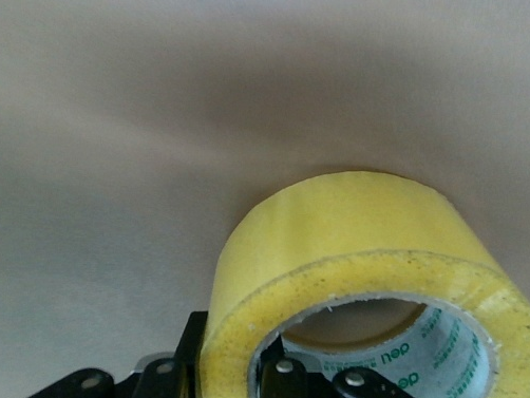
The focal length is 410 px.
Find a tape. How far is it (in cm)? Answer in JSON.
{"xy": [345, 250], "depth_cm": 11.3}
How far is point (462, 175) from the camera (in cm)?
15.1
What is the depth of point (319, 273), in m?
0.113
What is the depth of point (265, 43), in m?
0.130
